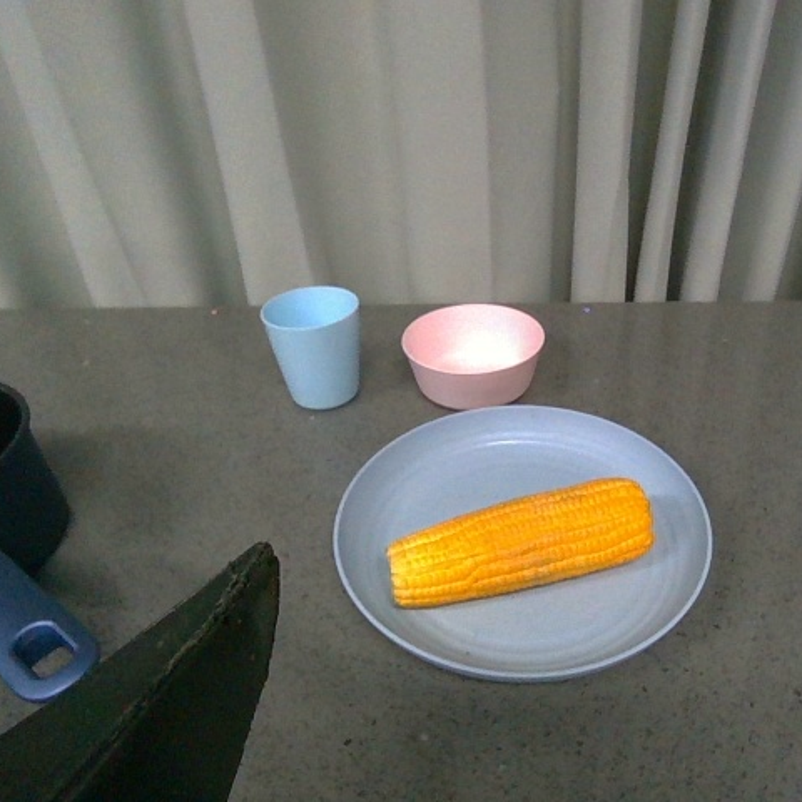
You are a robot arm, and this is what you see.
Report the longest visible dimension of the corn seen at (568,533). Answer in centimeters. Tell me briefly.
It comes to about 14.9 centimeters.
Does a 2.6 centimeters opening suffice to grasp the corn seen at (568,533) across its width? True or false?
False.
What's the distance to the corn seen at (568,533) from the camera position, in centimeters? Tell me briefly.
Estimated at 36.9 centimeters.
